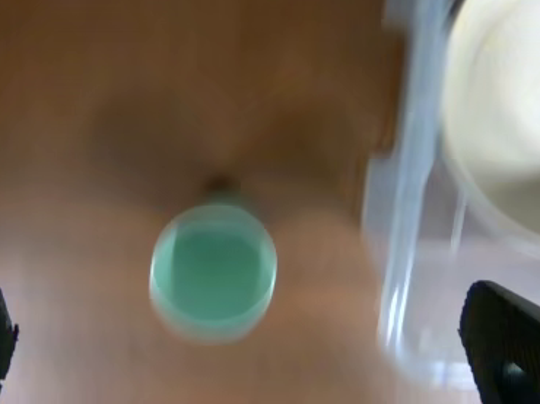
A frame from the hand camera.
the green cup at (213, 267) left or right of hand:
left
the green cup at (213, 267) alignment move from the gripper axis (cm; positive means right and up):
[-2, -15]
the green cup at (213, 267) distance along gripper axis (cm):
18
